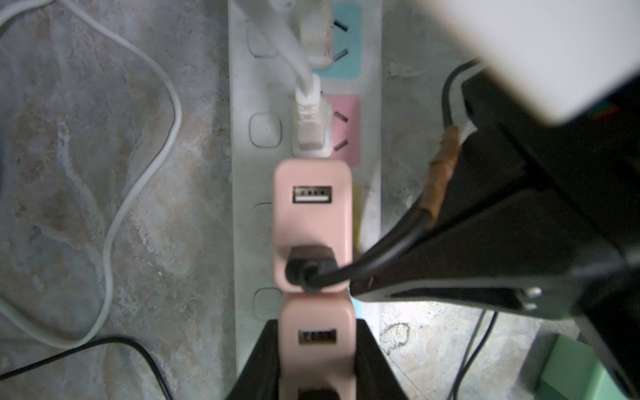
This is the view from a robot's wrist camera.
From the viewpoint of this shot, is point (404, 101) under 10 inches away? yes
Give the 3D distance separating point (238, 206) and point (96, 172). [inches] ~4.1 inches
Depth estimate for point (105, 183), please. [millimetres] 140 millimetres.
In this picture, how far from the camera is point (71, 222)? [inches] Close to 5.5 inches.
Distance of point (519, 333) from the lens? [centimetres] I'd estimate 15.6 centimetres.
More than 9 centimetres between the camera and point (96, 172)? yes
